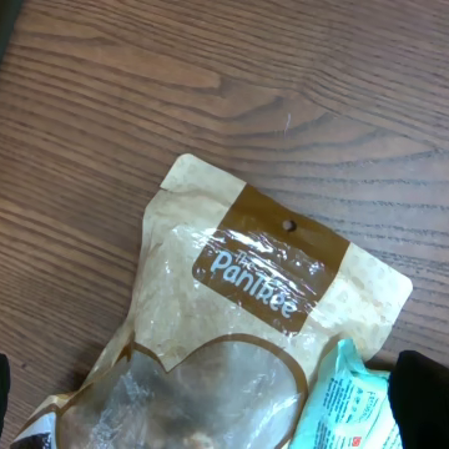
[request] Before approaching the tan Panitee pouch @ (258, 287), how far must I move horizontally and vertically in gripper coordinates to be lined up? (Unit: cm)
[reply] right 3.6 centimetres / down 5.7 centimetres
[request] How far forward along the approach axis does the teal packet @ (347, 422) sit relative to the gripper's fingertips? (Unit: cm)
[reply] ~6.9 centimetres
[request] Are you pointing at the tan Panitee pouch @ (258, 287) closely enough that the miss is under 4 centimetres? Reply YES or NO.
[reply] NO
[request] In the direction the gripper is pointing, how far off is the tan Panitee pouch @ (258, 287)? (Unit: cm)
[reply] ~11.4 centimetres
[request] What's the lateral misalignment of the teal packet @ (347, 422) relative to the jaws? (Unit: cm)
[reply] right 7.8 centimetres
